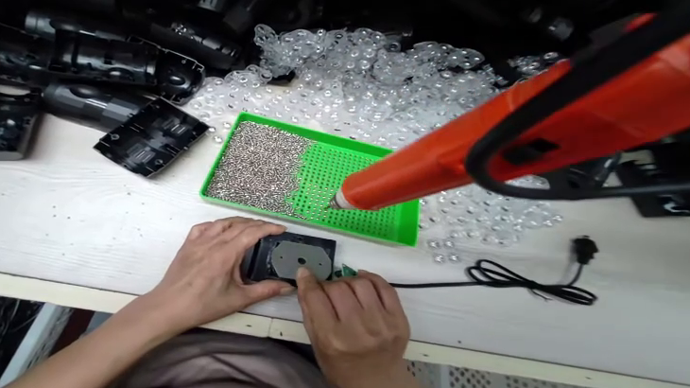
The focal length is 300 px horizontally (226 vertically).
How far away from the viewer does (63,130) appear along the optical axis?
0.277 meters

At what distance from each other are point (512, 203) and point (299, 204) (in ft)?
0.979

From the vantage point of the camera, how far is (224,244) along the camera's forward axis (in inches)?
10.87

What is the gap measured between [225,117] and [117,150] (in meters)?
0.144

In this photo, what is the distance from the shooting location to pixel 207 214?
32.9cm

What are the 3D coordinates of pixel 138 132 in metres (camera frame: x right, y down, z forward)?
(-0.236, -0.091, 0.293)

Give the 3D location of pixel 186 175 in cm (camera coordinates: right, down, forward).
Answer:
(-18.7, -2.6, 32.8)

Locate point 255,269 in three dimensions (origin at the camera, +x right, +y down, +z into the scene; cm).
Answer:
(-8.9, 9.9, 30.5)

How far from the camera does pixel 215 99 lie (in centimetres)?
34.4

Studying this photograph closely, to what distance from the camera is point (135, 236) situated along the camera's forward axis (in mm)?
292

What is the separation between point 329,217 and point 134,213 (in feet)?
0.725

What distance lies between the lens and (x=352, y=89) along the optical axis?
1.402 ft

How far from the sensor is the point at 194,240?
290 millimetres

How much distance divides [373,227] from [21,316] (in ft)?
2.151

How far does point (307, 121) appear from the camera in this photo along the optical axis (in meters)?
0.409

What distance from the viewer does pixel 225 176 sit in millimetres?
324

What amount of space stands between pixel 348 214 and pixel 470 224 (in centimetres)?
16.6
